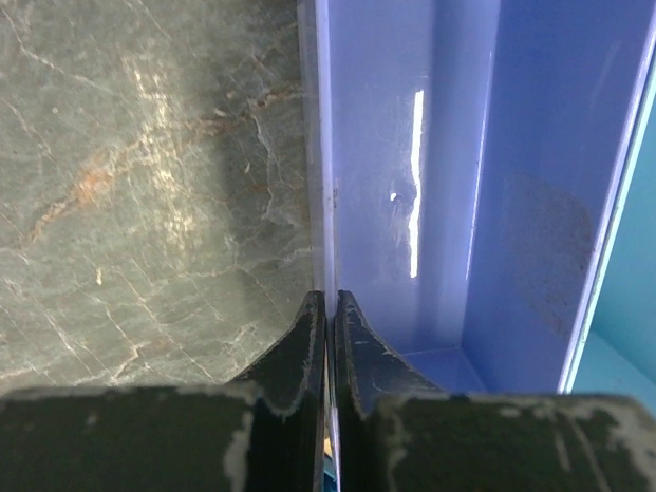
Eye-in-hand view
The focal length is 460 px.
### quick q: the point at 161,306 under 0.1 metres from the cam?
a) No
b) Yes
a

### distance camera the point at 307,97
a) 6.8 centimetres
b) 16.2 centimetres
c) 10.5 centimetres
b

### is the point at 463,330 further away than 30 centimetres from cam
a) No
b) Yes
a

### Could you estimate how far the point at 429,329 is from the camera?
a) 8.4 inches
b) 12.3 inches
a

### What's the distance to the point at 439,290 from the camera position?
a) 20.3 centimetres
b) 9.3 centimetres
a

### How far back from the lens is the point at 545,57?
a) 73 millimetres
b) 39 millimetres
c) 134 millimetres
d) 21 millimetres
c

